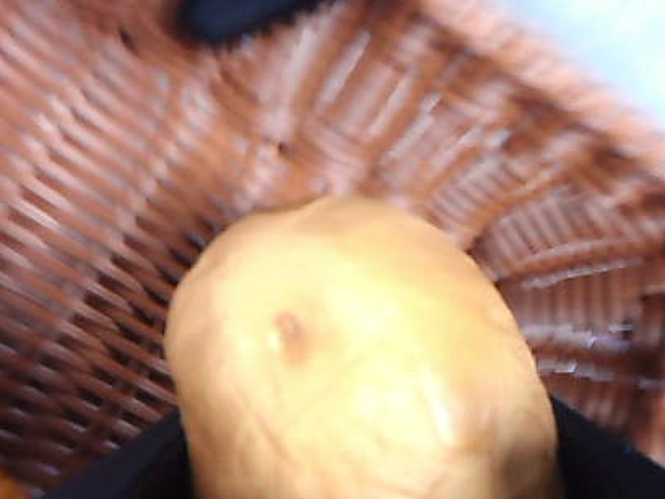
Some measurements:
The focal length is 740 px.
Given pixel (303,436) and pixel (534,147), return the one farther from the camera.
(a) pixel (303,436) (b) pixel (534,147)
(b)
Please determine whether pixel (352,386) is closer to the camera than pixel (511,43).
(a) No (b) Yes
(b)
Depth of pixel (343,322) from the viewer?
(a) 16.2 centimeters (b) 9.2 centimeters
(b)
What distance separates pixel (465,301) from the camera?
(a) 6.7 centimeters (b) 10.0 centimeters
(b)
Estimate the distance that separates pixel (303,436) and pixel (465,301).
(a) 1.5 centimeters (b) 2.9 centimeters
(b)
